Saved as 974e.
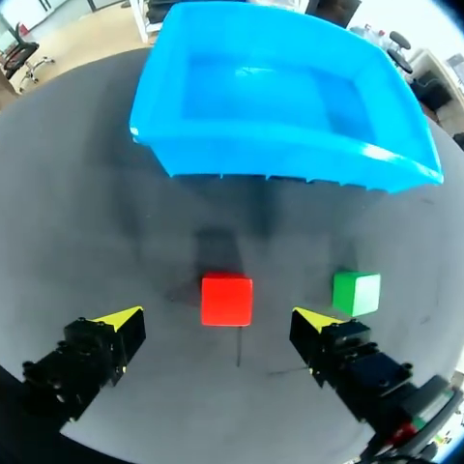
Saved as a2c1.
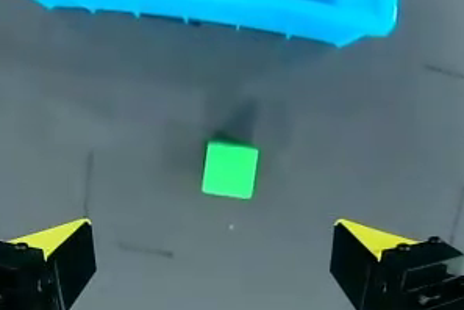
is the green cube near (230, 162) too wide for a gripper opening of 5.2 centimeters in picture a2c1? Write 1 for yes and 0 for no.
0
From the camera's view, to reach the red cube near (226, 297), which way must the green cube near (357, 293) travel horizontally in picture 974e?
Left.
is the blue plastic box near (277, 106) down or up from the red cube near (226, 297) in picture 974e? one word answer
Up.
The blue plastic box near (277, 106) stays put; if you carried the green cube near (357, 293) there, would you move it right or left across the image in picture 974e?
Left.
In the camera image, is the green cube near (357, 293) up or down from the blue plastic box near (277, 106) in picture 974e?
Down.
